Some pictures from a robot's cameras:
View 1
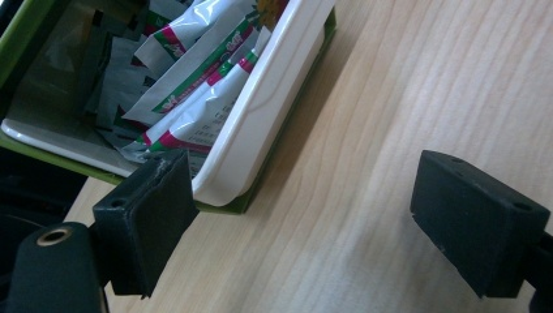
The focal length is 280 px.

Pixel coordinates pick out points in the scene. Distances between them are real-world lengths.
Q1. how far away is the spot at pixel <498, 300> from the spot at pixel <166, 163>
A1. About 10.2 centimeters.

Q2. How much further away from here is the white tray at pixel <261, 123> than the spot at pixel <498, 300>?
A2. About 4.5 centimeters.

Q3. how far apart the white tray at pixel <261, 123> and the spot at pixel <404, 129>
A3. About 6.7 centimeters.

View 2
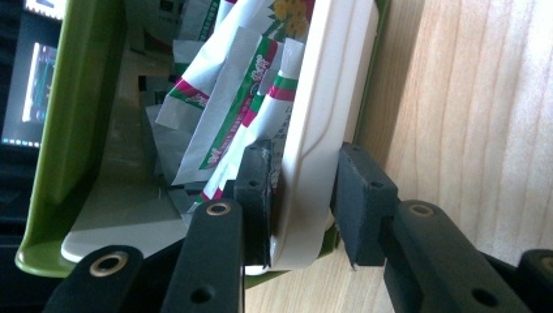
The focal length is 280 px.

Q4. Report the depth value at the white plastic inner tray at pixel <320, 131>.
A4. About 8.1 centimeters.

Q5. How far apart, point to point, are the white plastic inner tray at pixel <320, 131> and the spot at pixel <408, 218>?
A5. About 3.2 centimeters.

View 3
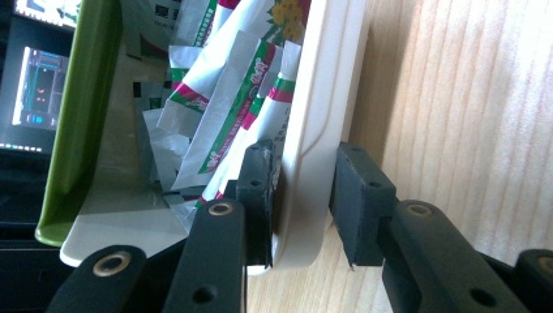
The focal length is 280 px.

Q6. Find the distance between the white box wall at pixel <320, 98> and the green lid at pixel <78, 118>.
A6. About 10.3 centimeters.

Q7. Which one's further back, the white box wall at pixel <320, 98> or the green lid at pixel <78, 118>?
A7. The green lid.

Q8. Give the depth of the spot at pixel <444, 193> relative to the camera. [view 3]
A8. About 10.7 centimeters.

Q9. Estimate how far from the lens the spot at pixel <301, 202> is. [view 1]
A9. About 15.2 centimeters.

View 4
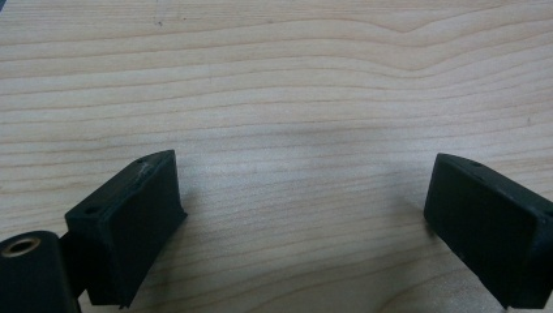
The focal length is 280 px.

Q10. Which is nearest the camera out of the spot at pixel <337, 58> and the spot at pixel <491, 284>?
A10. The spot at pixel <491, 284>.

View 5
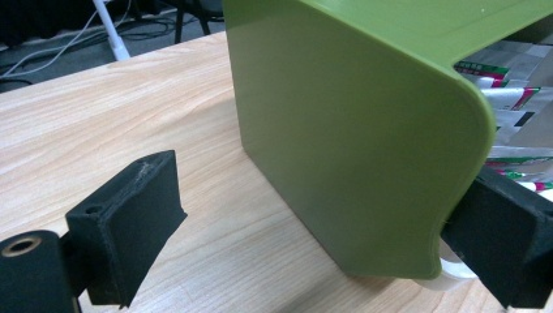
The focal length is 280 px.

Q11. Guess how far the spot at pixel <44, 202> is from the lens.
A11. About 19.2 centimeters.

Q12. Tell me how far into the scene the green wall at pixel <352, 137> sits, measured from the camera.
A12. About 10.1 centimeters.

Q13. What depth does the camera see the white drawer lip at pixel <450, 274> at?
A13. About 9.6 centimeters.

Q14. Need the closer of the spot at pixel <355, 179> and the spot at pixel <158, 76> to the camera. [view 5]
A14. The spot at pixel <355, 179>.

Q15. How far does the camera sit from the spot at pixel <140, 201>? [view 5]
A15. About 7.2 centimeters.

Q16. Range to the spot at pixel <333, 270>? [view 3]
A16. About 15.0 centimeters.

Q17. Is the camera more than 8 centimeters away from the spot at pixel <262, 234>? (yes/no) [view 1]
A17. Yes.

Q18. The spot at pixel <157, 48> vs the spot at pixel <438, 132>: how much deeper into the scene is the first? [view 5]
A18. About 148.1 centimeters.

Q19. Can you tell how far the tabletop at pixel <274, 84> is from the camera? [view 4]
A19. About 12.1 centimeters.

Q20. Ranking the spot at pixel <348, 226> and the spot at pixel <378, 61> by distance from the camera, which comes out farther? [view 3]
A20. The spot at pixel <378, 61>.

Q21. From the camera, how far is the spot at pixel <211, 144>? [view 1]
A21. About 12.8 centimeters.

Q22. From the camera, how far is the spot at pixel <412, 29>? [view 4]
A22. About 13.7 centimeters.

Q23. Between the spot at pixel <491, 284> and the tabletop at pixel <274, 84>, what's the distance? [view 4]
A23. About 9.7 centimeters.

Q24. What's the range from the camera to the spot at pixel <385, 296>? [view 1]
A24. About 11.0 centimeters.

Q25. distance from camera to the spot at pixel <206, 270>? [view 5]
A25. About 16.1 centimeters.

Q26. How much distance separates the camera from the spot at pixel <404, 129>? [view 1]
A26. About 13.1 centimeters.

